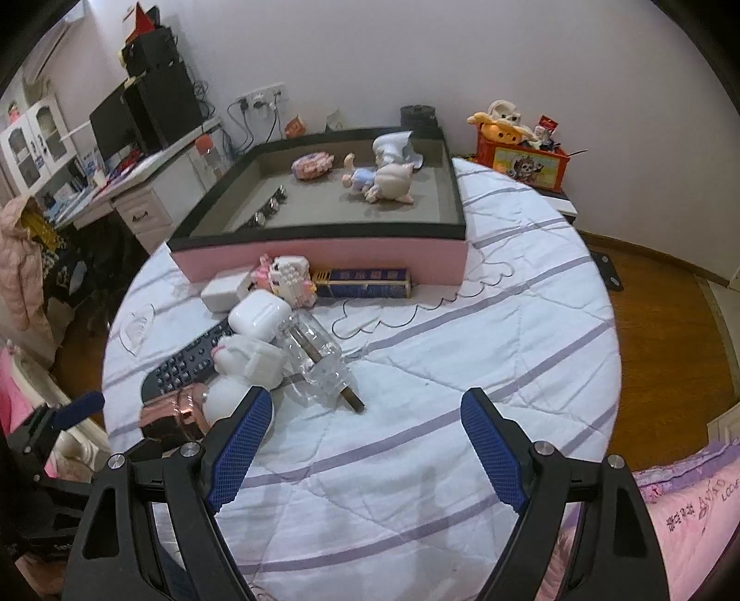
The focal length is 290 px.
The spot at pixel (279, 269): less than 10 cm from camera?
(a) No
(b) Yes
(a)
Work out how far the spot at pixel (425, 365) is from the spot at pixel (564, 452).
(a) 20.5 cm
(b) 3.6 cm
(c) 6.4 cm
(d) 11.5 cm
(d)
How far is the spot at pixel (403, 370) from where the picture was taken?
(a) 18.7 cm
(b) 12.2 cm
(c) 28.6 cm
(a)
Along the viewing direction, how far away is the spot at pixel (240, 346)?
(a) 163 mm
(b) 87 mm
(a)
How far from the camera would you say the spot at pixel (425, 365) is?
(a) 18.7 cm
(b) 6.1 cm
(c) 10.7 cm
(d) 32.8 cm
(a)
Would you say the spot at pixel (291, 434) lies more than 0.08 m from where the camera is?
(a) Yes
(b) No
(a)
